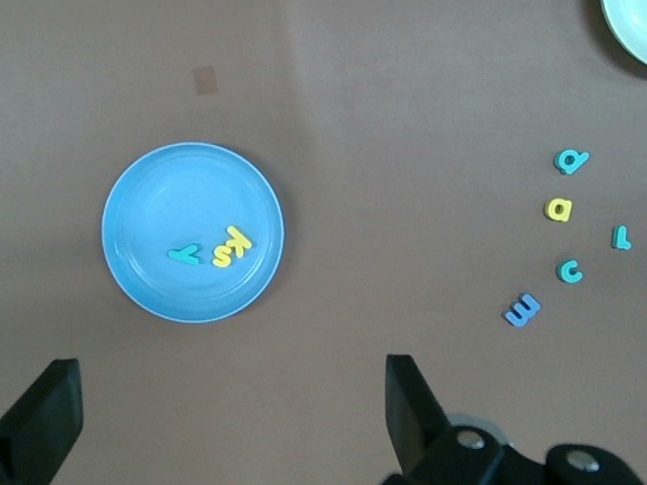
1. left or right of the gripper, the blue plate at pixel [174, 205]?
Left
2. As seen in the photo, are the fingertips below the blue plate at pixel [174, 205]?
Yes
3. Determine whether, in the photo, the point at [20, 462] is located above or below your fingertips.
Below
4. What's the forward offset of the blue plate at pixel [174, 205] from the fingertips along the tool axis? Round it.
0.41 m
